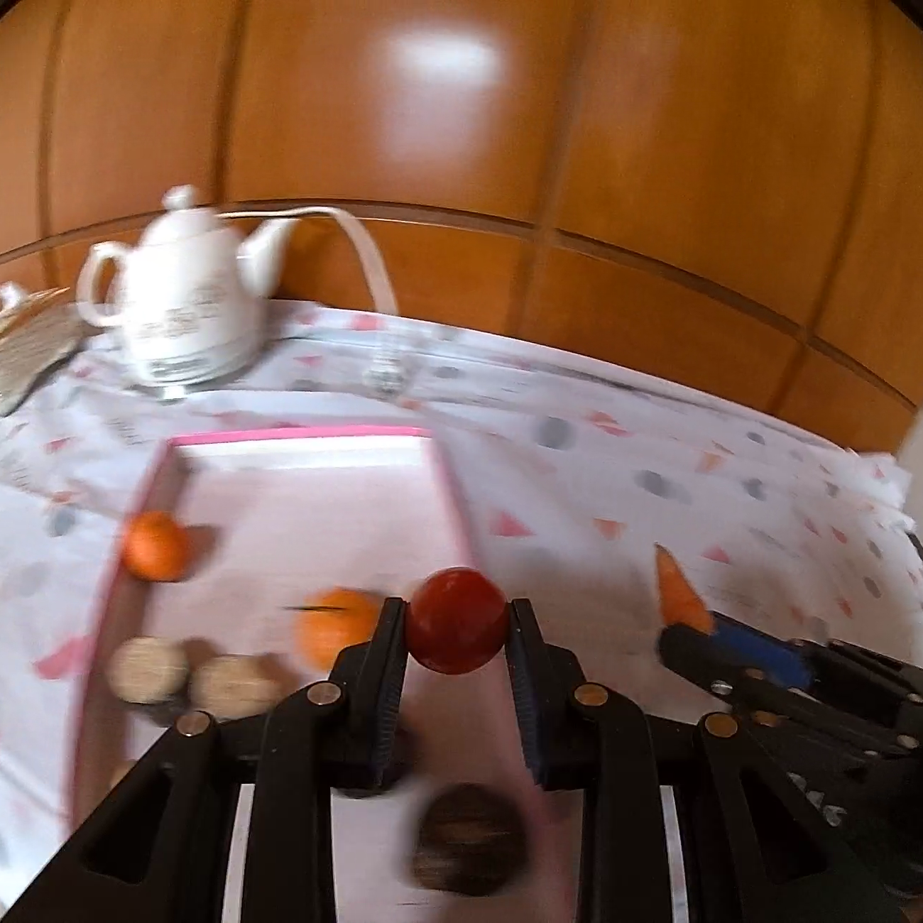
Query: Suppose the image is rotated 180 degrees. Which of the cherry tomato seen at (456, 620) or the white kettle would end up nearer the top edge?
A: the cherry tomato B: the white kettle
Result: A: the cherry tomato
Query: If the cherry tomato seen at (456, 620) were pushed toward the right edge of the photo, would it get horizontally farther from the white kettle?
A: no B: yes
Result: B: yes
Query: In a frame centered on the cherry tomato seen at (456, 620) with image x pointing right, is the x coordinate of the white kettle negative or positive?
A: negative B: positive
Result: A: negative
Query: In a top-to-bottom list of what's in the photo, would the white kettle be placed ahead of the cherry tomato seen at (456, 620)?
A: no B: yes
Result: B: yes
